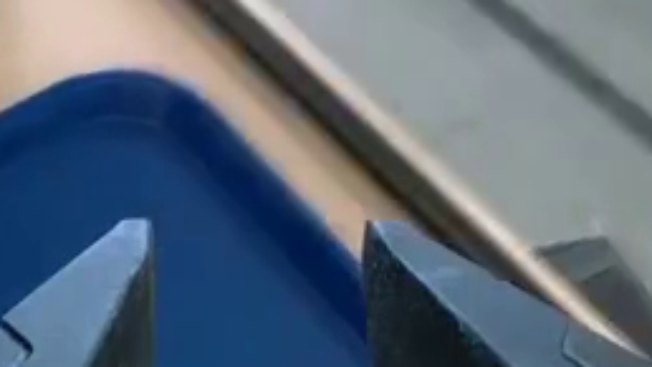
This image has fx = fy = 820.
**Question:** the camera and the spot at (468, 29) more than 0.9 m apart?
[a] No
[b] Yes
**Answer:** [b] Yes

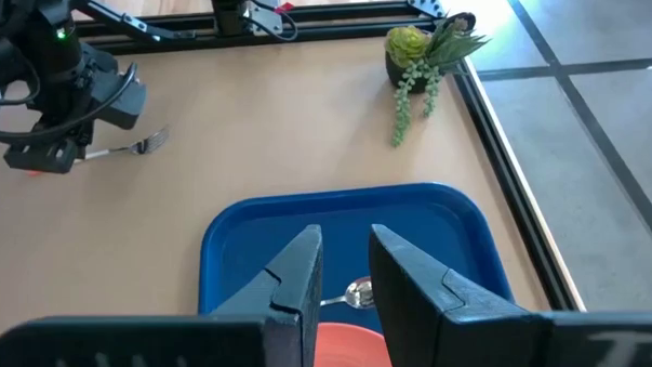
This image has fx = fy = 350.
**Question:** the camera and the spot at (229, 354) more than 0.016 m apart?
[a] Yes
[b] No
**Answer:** [a] Yes

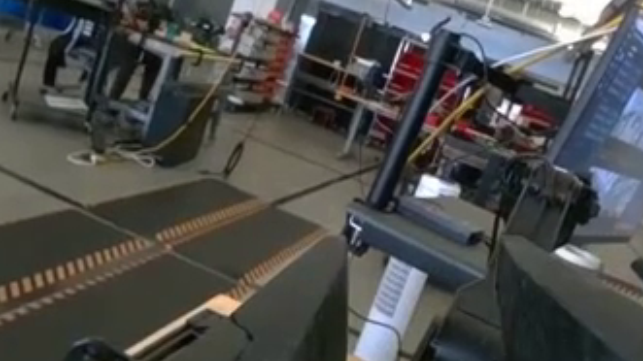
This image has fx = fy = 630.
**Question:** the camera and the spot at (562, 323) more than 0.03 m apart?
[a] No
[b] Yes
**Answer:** [b] Yes

